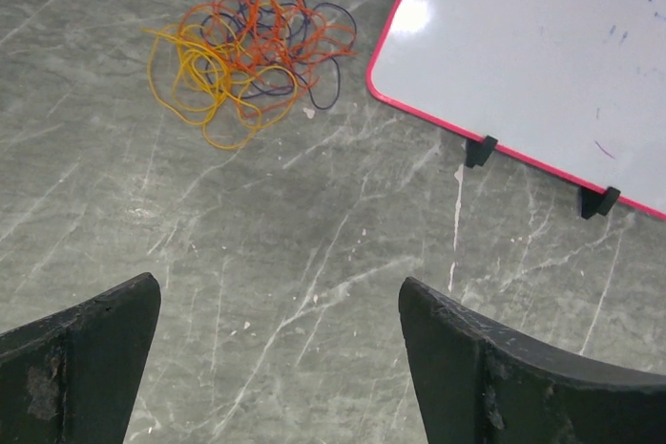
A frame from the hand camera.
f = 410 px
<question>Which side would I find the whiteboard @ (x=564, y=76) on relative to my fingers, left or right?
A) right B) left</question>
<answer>A) right</answer>
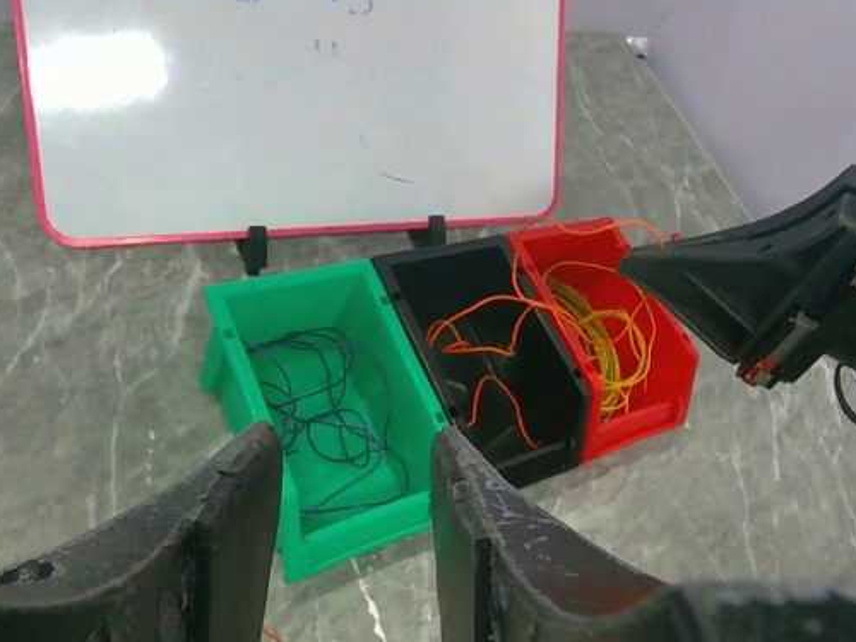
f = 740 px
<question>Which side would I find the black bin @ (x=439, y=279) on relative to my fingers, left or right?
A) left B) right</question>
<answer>B) right</answer>
